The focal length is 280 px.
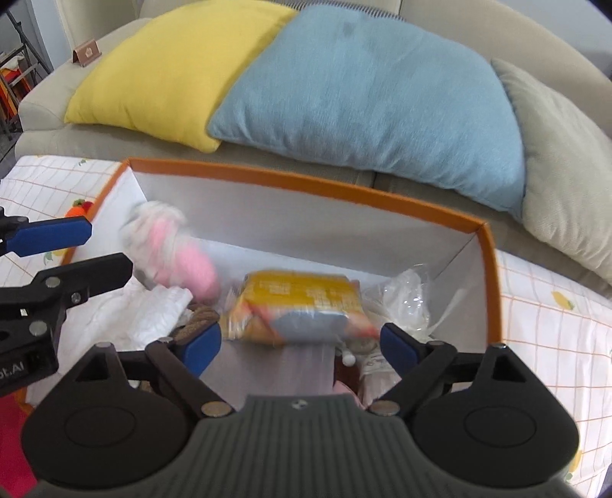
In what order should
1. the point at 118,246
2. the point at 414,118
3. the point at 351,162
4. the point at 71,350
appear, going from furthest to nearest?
the point at 351,162 → the point at 414,118 → the point at 118,246 → the point at 71,350

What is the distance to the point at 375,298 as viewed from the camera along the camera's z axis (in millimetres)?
216

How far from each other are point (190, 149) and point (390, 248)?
0.30 m

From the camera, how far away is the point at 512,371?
64mm

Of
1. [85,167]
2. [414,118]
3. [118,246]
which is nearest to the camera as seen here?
[118,246]

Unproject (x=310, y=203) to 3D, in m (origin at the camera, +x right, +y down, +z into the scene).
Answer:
(0.006, -0.039, 0.202)

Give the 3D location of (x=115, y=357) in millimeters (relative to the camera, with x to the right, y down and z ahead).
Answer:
(-57, 30, 71)

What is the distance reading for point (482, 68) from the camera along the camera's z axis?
31.6 centimetres

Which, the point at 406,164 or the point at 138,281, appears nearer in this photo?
the point at 138,281

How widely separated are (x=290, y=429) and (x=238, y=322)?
0.15m

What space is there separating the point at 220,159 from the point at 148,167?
0.559ft

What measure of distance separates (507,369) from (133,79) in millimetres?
503

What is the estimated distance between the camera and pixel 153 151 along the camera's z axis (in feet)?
1.21

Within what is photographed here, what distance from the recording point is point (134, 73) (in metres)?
0.32

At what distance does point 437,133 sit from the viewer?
0.27 meters

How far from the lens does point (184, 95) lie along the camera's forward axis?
30.8cm

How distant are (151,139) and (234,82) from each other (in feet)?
0.53

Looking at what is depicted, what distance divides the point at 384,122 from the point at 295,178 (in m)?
0.16

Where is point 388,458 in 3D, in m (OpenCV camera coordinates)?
(0.015, 0.035, 0.040)

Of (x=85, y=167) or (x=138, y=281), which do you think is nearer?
(x=138, y=281)

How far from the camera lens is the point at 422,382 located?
0.212ft

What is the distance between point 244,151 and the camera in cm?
34.6

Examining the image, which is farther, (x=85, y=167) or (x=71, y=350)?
(x=85, y=167)
